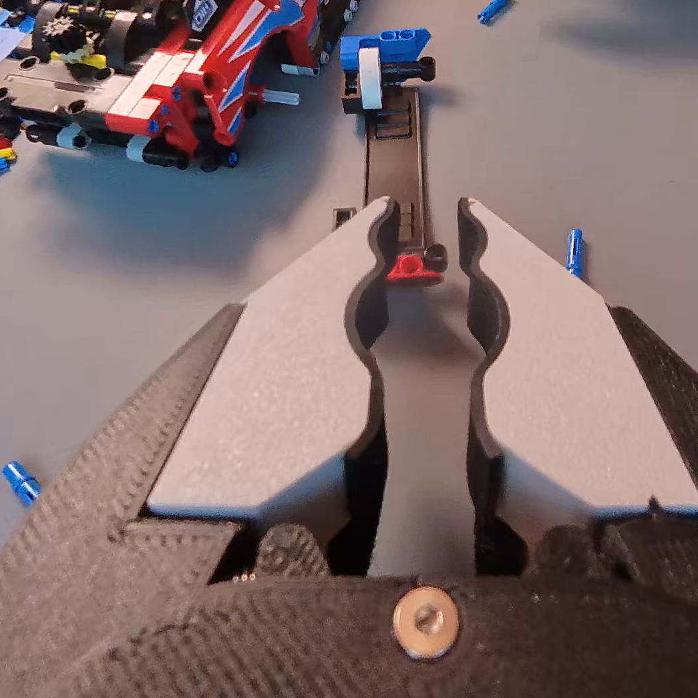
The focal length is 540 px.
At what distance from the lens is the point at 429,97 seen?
0.726 ft

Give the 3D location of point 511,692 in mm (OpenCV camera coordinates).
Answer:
(15, 28, 50)

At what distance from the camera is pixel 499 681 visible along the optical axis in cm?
5.1

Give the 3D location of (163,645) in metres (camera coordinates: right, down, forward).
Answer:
(-0.016, 0.025, 0.057)

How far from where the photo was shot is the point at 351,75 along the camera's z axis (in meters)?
0.214

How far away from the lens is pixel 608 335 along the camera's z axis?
84mm

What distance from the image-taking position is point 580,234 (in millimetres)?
177

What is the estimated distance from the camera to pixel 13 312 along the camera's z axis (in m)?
0.220

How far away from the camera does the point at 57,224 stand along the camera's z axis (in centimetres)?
23.4

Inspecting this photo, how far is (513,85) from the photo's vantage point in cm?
21.4

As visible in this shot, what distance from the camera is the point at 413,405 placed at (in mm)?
175
